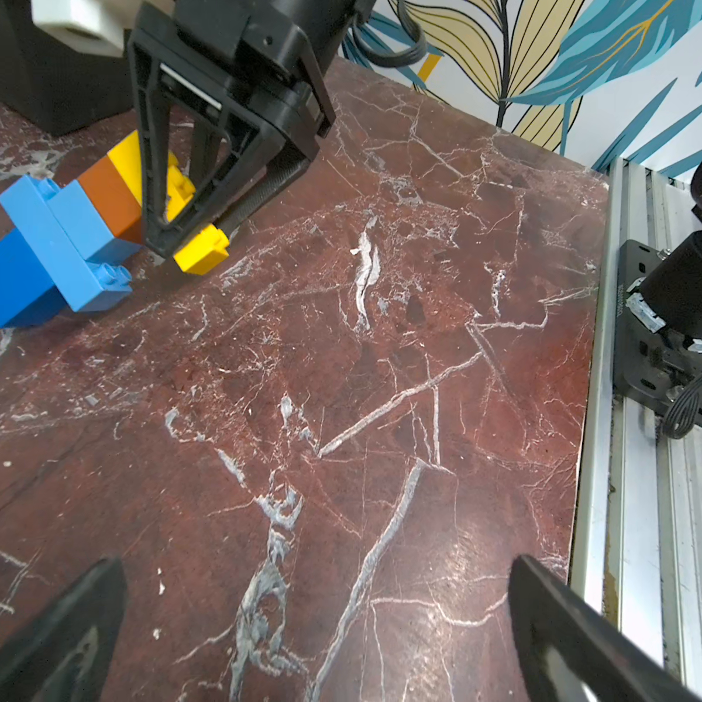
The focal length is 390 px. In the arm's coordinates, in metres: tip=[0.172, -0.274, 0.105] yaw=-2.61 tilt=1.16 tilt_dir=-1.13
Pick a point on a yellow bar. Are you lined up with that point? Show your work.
Yellow bar: at (200, 250)
Where the gripper would land if lowered vertically: (271, 621)
Offset right in the picture ≈ -0.052 m
Offset up in the picture ≈ 0.146 m
Picture right, in the arm's axes = (cos(yaw), sin(yaw)) = (cos(-2.61), sin(-2.61)) = (-0.862, -0.507)
Picture up, in the arm's axes = (-sin(yaw), cos(yaw)) = (0.507, -0.862)
Move = offset right · picture right + offset up · picture up = -0.052 · (-0.862, -0.507) + 0.146 · (0.507, -0.862) = (0.119, -0.099) m
New position = tip + move = (0.172, -0.274) + (0.119, -0.099) = (0.291, -0.373) m
Distance to move = √(0.119² + (-0.099)²) = 0.155 m
Lined up (within 0.02 m)? 0.155 ≥ 0.02, so no
